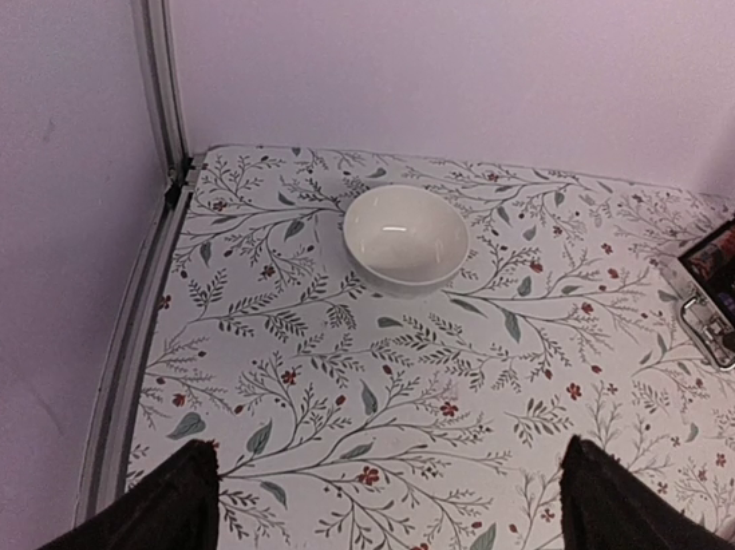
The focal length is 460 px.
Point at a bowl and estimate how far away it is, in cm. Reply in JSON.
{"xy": [406, 236], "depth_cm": 45.4}
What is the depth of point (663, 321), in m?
0.463
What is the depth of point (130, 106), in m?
0.419
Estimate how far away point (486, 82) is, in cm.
50.8
